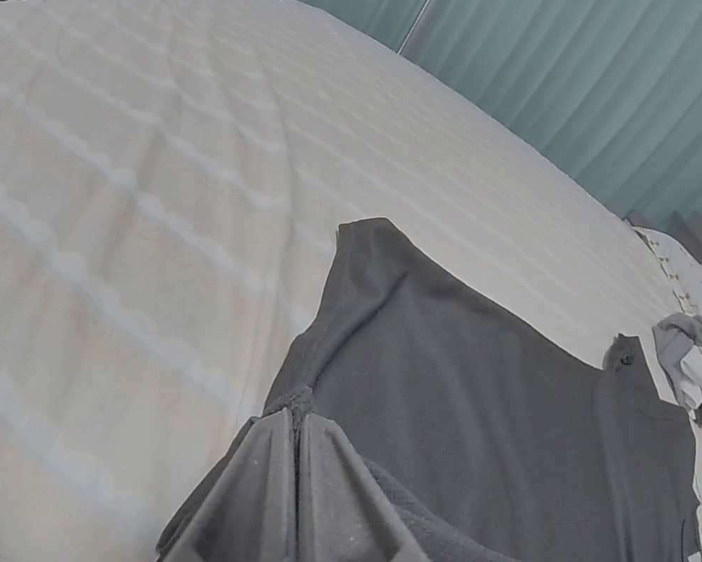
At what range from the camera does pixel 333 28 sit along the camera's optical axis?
0.949 meters

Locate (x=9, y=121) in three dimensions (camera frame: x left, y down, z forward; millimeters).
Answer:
(264, -119, 193)

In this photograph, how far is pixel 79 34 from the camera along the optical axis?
0.305 meters

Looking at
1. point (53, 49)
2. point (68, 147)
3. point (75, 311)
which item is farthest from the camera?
point (53, 49)

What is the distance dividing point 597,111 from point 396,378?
1694 millimetres

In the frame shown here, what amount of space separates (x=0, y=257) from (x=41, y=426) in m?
0.100

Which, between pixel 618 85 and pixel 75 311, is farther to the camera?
pixel 618 85

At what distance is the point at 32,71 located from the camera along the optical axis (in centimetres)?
23.4

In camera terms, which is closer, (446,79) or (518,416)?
(518,416)

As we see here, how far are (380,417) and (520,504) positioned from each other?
0.125 meters

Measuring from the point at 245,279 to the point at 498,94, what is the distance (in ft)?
5.263

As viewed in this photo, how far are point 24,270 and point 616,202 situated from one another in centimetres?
205.9

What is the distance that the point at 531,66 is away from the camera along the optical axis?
1.311 m

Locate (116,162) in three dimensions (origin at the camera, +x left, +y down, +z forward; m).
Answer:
(0.176, -0.088, 0.232)

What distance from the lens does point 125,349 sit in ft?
0.556

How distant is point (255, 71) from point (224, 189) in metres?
0.285

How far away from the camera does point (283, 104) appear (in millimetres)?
427

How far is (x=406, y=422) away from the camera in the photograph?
0.220 meters

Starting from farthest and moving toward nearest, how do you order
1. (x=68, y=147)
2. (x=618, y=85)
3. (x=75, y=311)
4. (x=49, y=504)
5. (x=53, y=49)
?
(x=618, y=85) > (x=53, y=49) > (x=68, y=147) > (x=75, y=311) > (x=49, y=504)

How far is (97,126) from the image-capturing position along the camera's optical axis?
24.2cm

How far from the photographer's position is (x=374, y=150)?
470 mm

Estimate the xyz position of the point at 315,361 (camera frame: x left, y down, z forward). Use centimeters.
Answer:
(2.0, 4.7, 21.1)
